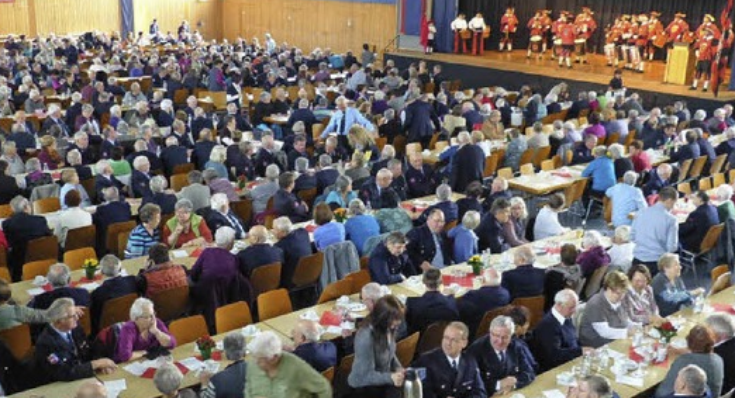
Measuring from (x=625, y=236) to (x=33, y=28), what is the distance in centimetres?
2794

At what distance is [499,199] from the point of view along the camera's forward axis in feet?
29.7

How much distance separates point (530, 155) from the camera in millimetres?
13100

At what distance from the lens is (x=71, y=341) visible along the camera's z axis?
19.4 feet

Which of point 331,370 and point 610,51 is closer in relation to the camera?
point 331,370

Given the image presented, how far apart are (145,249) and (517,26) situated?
22053 millimetres

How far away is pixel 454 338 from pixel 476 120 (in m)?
9.87

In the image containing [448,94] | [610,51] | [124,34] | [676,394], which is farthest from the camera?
[124,34]

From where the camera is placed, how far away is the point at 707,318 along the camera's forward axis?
6588mm

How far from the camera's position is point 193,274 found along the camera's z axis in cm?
768

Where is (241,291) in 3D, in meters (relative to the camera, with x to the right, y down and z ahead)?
(-1.24, 0.92, 7.74)

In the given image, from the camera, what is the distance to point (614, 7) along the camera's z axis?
87.9 feet

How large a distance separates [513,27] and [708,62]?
25.4 ft

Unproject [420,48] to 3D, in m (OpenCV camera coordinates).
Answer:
(1.81, -5.17, 26.99)

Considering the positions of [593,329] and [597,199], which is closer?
[593,329]

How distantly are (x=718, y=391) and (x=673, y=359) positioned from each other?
2.03 ft

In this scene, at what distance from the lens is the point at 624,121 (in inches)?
584

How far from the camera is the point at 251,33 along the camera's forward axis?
114 feet

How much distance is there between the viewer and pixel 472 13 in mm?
26406

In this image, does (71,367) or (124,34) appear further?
(124,34)

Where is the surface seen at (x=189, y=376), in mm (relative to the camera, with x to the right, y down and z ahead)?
(-1313, 1307, 5783)

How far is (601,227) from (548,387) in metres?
6.76

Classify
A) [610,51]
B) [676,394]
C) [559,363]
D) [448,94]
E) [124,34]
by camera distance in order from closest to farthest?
[676,394] < [559,363] < [448,94] < [610,51] < [124,34]
